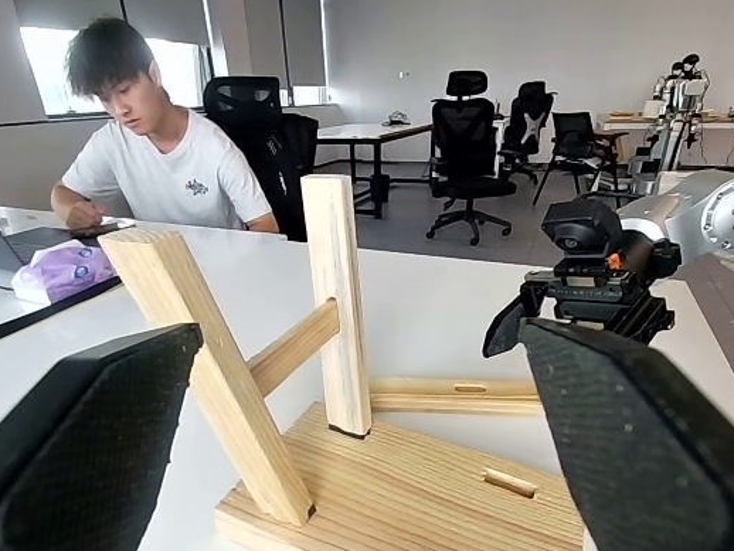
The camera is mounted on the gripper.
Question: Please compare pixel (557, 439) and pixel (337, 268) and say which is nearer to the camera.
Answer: pixel (557, 439)

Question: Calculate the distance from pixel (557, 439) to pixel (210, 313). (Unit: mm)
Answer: 180

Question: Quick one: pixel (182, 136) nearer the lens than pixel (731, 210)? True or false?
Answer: false

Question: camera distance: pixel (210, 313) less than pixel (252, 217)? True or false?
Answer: true

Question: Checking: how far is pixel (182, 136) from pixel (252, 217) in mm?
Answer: 279

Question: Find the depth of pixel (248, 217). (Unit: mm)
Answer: 1235

